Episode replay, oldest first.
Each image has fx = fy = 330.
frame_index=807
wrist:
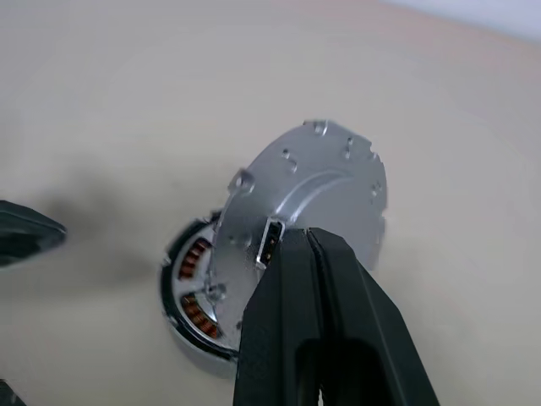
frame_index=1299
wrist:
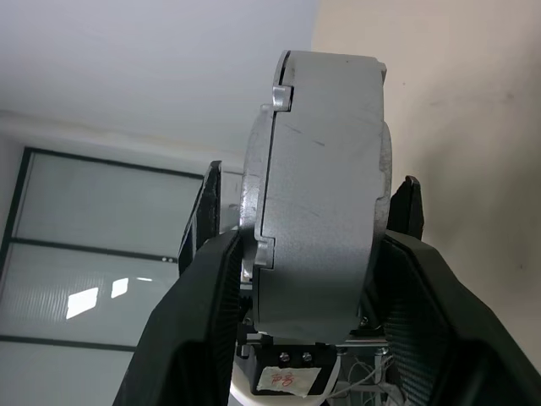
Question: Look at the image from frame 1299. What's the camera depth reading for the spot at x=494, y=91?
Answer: Around 18.7 cm.

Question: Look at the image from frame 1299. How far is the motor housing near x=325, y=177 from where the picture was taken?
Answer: Around 8.2 cm.

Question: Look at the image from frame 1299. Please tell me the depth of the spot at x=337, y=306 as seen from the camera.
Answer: Around 8.3 cm.

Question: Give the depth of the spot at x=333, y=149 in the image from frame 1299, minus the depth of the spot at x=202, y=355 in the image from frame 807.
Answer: -8.7 cm.

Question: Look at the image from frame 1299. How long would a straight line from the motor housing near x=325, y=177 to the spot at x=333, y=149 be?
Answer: Around 0.8 cm.

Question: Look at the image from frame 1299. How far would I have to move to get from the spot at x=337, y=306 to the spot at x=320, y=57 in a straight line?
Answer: Around 7.0 cm.

